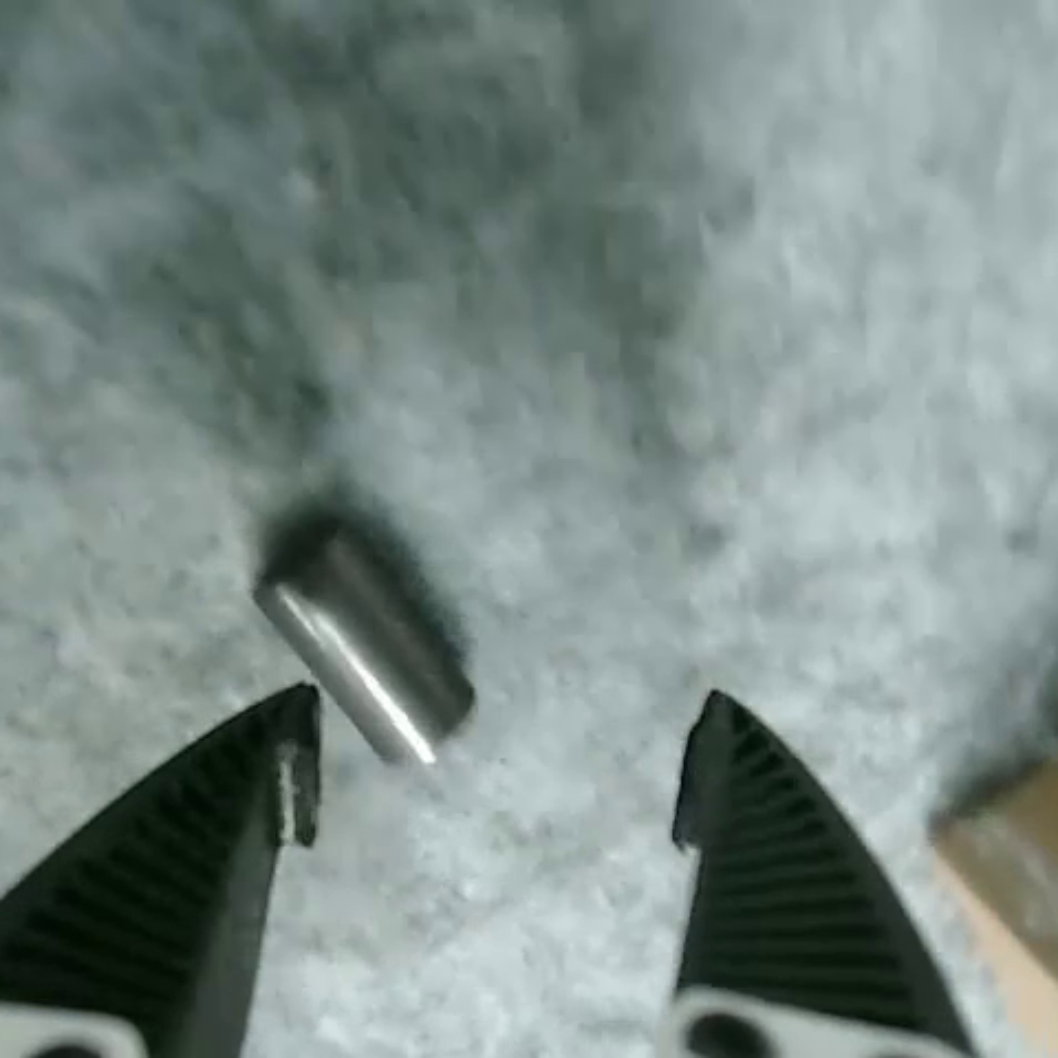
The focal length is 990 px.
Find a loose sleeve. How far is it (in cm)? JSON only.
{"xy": [362, 640], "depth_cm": 13.9}
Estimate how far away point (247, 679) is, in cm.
15.0
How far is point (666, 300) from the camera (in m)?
0.140
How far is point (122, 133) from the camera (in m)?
0.129
